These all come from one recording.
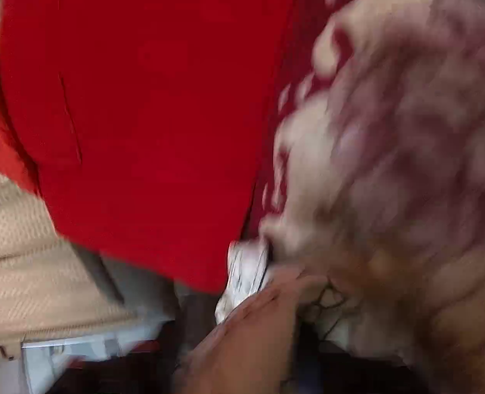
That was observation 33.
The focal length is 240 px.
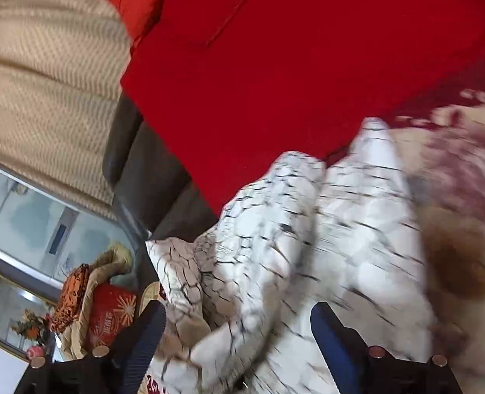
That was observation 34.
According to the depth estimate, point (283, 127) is 398 mm from the camera.
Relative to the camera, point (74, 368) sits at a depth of 50 mm.
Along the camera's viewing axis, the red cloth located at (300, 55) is 332 mm out.
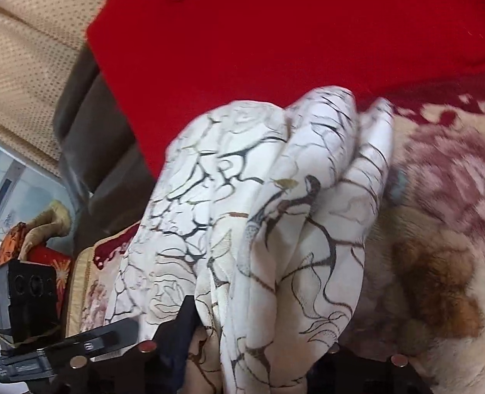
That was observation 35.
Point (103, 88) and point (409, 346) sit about 715 mm from each other.
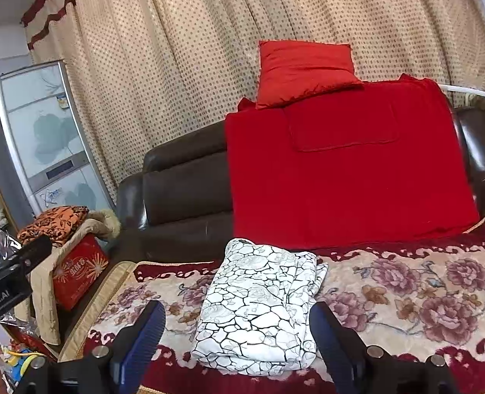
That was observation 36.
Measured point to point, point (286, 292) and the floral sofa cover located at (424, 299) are 324 mm apart.
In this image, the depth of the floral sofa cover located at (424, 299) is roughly 373 mm.
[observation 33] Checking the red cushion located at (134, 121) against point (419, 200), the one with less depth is point (419, 200).
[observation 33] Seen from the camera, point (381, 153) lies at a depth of 81 mm.
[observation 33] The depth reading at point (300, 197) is 145 mm.
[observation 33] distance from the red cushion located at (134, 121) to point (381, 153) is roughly 288 mm
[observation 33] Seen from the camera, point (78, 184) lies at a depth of 381 mm.
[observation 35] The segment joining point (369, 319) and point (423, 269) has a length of 47 mm.
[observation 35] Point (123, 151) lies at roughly 577 mm from the camera.
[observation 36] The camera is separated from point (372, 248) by 597 mm.
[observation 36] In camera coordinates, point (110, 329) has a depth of 576 mm.
